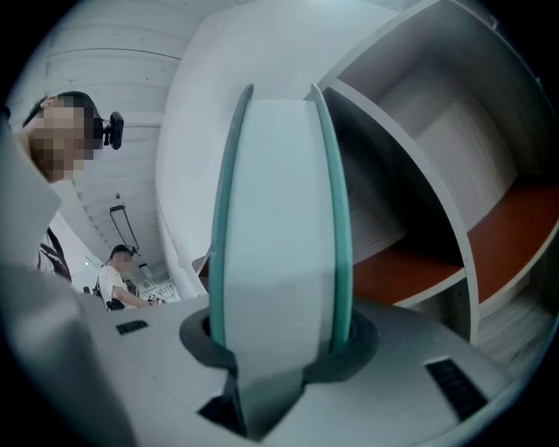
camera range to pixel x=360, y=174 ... 197 millimetres
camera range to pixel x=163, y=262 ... 3069 millimetres
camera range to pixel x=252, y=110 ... 77 millimetres
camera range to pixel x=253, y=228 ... 62 millimetres
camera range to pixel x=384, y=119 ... 70 millimetres
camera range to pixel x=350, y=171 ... 205 millimetres
